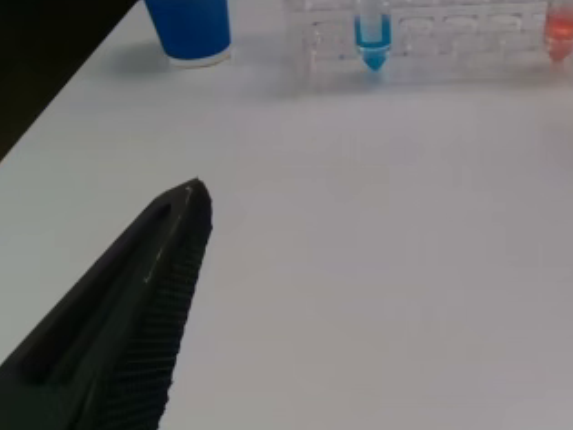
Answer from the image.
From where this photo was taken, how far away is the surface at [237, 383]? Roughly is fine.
272 millimetres from the camera.
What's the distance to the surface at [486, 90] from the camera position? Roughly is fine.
Its depth is about 439 millimetres.
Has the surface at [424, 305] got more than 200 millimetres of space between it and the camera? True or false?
True
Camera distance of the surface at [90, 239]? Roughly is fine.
About 366 millimetres.
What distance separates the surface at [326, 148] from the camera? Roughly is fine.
408 millimetres, roughly.
